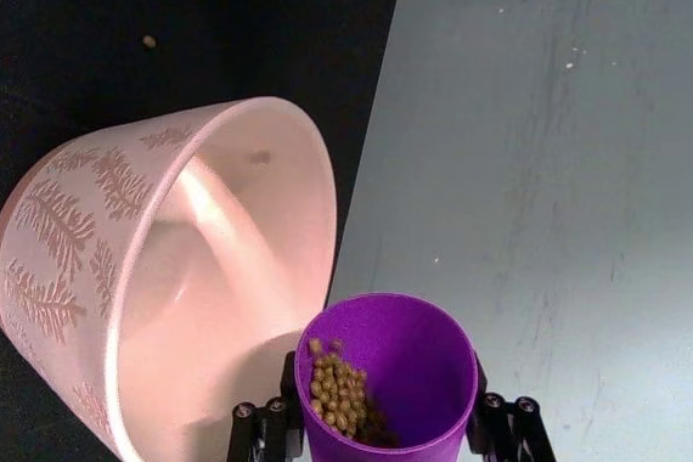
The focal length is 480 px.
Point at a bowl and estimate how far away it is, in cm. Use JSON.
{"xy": [79, 227], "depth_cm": 12.8}
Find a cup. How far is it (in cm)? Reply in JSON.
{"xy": [415, 368], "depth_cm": 15.9}
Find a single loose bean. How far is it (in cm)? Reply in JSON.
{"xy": [147, 41], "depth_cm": 20.5}
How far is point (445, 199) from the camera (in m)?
0.74
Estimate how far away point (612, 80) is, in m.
0.69
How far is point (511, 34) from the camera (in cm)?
75.5
